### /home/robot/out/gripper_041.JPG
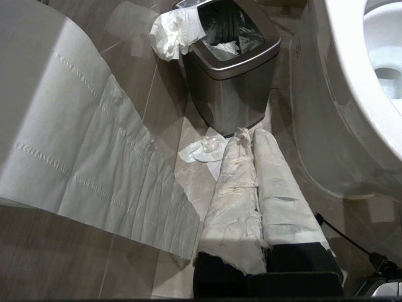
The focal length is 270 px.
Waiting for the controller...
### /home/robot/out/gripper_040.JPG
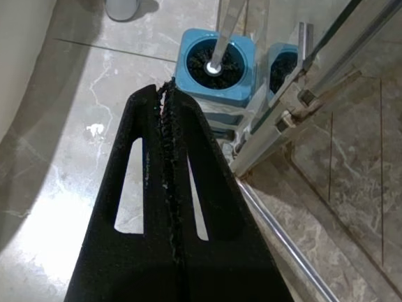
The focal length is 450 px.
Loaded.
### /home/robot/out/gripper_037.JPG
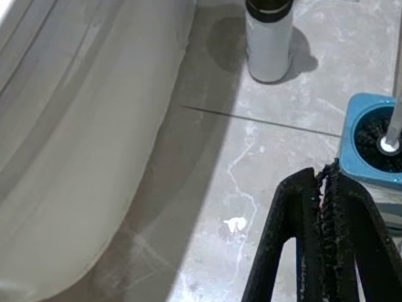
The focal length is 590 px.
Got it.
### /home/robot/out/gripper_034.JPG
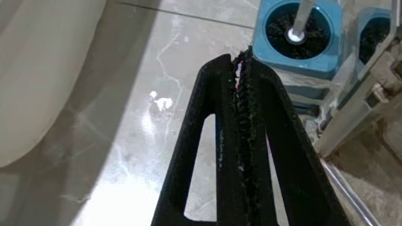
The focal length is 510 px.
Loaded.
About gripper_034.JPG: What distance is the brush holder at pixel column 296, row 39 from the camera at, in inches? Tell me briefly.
About 23.8 inches from the camera.

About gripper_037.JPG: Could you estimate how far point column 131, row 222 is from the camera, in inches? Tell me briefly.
Point column 131, row 222 sits about 29.5 inches away.

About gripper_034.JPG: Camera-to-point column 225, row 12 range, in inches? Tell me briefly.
That's 31.5 inches.

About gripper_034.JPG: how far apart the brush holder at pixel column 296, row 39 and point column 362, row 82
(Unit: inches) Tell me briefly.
Approximately 5.2 inches.

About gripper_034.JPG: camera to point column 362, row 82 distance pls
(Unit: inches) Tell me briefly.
Point column 362, row 82 sits about 19.5 inches away.

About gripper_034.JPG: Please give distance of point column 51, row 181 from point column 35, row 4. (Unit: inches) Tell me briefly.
approx 10.5 inches

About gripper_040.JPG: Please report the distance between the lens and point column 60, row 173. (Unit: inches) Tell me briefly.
Point column 60, row 173 sits about 27.2 inches away.

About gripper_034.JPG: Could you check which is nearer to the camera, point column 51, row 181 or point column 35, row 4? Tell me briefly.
Point column 35, row 4 is the nearer one.

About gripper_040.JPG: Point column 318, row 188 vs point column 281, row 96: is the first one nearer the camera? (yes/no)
no

